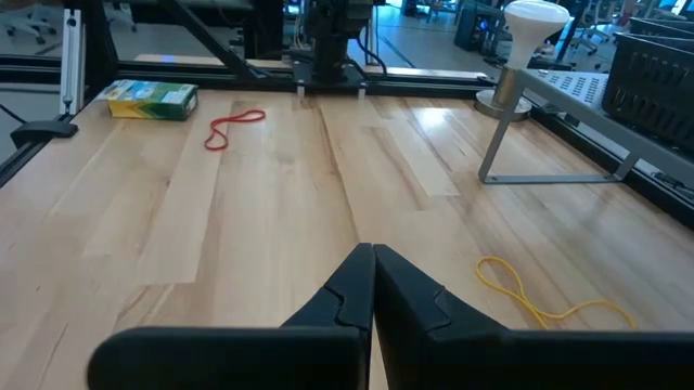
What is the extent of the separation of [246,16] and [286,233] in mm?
831

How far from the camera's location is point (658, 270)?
1.105 feet

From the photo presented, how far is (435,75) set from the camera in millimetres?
717

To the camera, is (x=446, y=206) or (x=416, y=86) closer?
(x=446, y=206)

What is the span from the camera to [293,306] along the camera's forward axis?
262 mm

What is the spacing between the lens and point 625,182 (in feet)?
1.543

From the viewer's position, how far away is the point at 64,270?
0.875 ft

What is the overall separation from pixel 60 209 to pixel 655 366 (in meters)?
0.408

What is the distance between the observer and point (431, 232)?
34.8 centimetres

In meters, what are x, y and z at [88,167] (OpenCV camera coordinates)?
(-0.276, -0.032, 0.376)

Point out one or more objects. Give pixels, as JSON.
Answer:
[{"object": "yellow band", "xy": [530, 304]}]

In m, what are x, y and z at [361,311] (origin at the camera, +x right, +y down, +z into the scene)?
(0.003, 0.021, 0.065)

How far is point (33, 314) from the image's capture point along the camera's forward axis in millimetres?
235

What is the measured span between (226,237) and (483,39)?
415.6 cm

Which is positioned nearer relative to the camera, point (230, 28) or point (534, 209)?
point (534, 209)

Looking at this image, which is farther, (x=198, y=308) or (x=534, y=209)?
(x=534, y=209)

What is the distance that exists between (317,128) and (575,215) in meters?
0.345

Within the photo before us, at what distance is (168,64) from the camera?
600 millimetres
